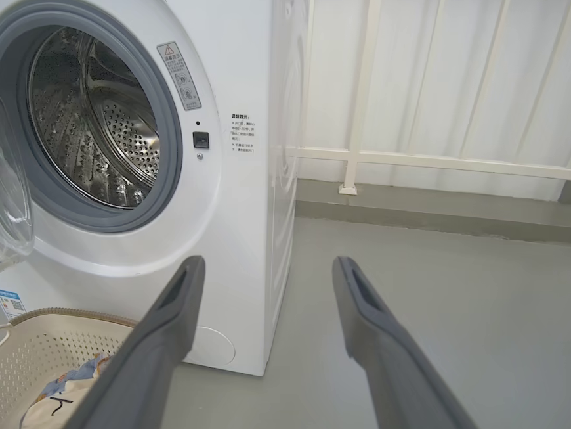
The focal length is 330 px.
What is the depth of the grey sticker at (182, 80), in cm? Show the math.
Real size: about 7.9 cm
Edges: (166, 44), (195, 108)
Size in the image = sqrt((195 - 166)^2 + (108 - 44)^2) = 70 px
Depth = focal length * real size / size in the image = 330 * 7.9 / 70 = 37.2 cm
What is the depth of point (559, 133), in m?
1.003
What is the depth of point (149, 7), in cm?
36.1
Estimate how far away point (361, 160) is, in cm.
112.3
